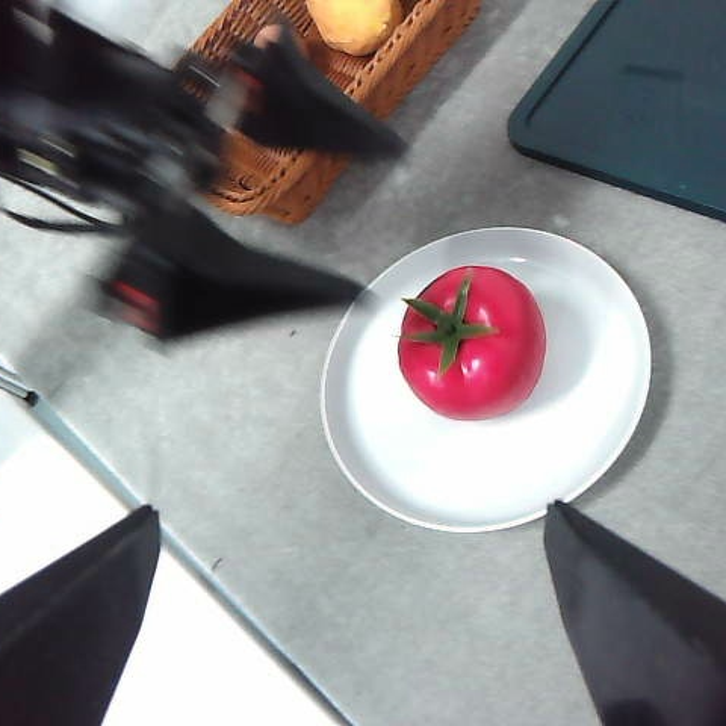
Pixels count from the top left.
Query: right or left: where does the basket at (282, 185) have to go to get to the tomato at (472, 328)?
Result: Right
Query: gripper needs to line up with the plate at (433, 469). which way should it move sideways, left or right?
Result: Right
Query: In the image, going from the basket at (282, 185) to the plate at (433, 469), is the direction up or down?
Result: Down
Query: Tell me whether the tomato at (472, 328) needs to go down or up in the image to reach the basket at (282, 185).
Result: Up
